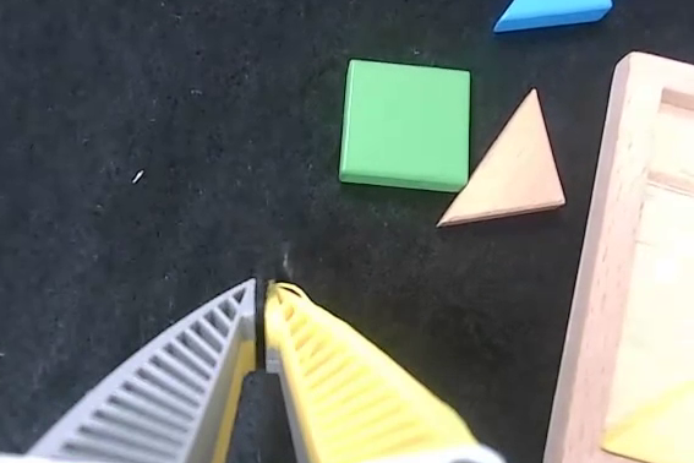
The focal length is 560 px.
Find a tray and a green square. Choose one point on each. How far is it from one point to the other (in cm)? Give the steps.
Tray: pixel (615, 294), depth ≈ 14.4 cm
Green square: pixel (406, 125), depth ≈ 15.4 cm
Gap across the image ≈ 6.9 cm
Depth gap = 15.4 - 14.4 = 1.0 cm
Total distance = sqrt(gap across the image^2 + depth gap^2) = sqrt(6.9^2 + 1.0^2) = 7.0 cm
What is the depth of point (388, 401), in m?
0.092
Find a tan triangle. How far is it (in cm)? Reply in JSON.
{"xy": [511, 174], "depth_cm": 15.3}
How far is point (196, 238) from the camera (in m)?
0.157
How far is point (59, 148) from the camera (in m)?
0.164
